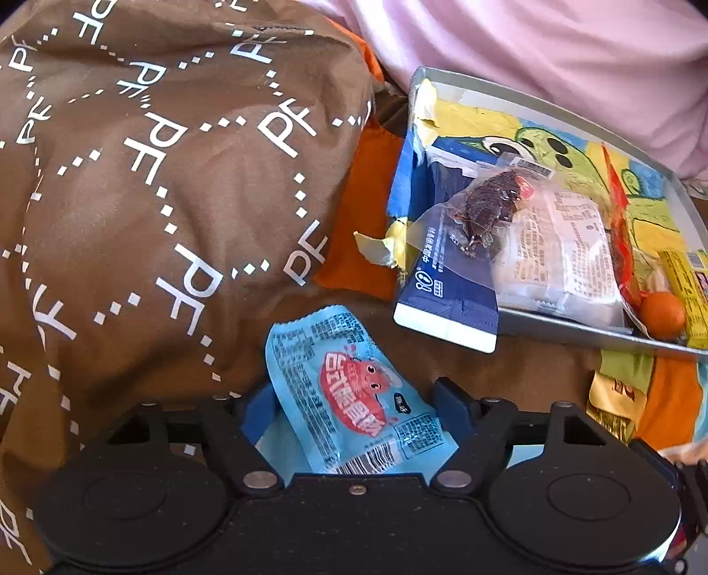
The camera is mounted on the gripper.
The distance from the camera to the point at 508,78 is 0.27 metres.
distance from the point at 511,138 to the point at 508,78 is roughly 0.09 metres
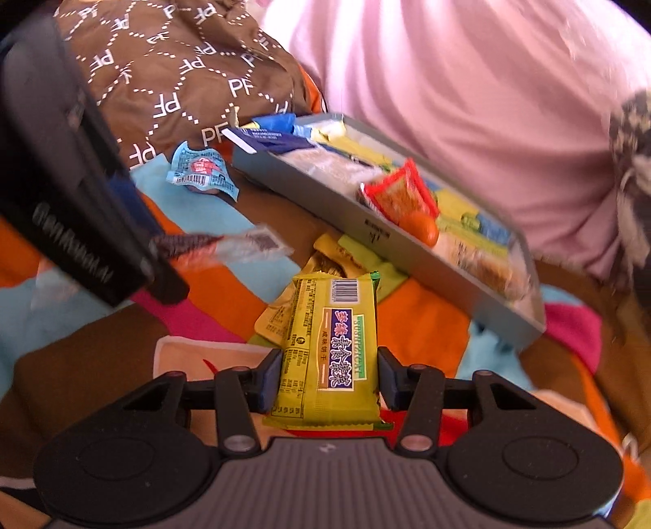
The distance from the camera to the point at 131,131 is 0.22 metres.
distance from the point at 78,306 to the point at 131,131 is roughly 0.20 metres
